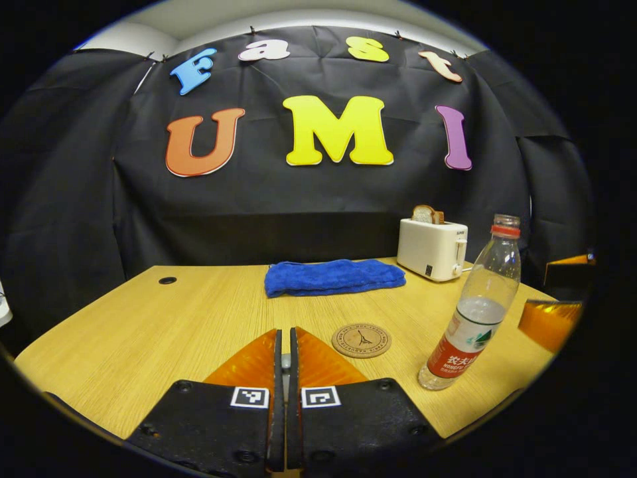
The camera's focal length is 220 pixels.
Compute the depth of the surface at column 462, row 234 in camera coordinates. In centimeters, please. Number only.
46.0
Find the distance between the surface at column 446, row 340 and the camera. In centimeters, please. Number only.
15.4
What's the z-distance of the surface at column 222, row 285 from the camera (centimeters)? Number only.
47.8
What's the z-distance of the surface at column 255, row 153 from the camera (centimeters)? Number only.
59.1
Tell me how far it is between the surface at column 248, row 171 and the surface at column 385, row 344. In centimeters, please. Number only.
61.2
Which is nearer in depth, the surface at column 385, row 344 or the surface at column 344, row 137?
surface at column 385, row 344
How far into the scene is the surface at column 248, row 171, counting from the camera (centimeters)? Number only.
59.5
